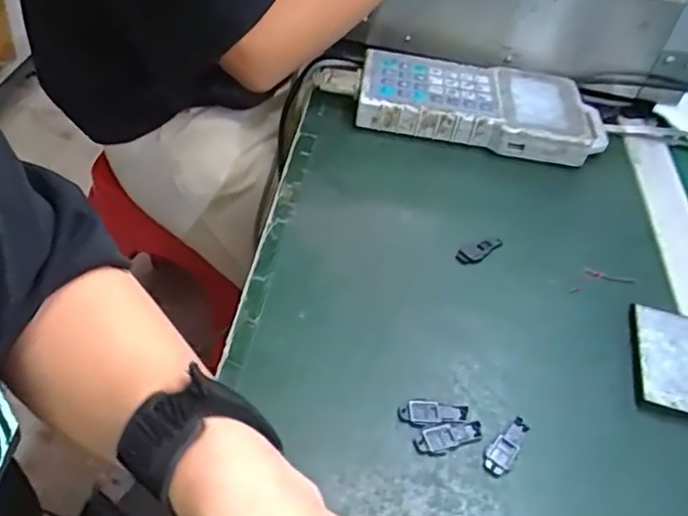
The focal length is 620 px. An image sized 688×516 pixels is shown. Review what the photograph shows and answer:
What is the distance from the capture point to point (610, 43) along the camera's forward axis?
572mm

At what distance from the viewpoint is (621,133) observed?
0.590 meters

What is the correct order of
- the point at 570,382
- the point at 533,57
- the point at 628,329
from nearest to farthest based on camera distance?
the point at 570,382 < the point at 628,329 < the point at 533,57

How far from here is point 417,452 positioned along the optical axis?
344 mm

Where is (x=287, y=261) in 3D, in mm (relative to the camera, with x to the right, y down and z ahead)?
(-39, 2, 431)

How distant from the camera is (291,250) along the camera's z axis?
1.443ft

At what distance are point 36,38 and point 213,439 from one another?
61.4 cm

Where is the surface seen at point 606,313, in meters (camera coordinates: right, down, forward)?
(0.181, 0.038, 0.430)

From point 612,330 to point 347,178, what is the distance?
0.227m

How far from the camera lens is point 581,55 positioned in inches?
23.18

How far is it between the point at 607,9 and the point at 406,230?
0.285 meters

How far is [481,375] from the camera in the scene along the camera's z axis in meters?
0.379

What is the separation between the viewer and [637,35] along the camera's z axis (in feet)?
1.831

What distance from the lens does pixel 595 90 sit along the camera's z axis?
0.607m

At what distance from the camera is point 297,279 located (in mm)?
423

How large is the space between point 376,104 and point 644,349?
0.914 feet

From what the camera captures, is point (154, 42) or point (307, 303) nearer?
point (307, 303)

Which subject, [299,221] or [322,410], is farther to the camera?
[299,221]

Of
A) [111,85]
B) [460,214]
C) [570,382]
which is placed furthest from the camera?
[111,85]

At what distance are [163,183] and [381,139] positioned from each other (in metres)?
0.343

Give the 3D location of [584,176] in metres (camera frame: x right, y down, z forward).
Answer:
(0.209, -0.071, 0.541)

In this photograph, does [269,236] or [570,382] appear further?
[269,236]

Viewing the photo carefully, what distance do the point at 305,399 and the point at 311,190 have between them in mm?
183
